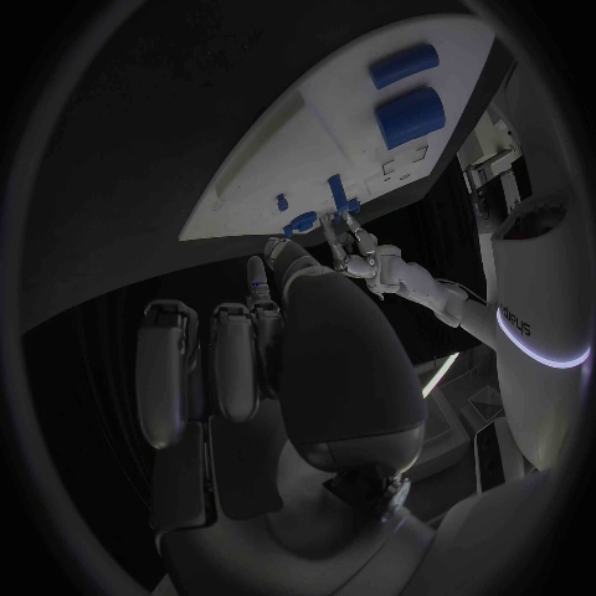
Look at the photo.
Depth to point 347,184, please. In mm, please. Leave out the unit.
248

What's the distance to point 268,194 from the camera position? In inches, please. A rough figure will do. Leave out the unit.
7

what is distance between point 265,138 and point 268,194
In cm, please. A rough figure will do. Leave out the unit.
8

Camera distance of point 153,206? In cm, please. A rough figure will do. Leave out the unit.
13

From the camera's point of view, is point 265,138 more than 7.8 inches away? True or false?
False.

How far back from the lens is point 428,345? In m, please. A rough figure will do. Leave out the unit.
1.24

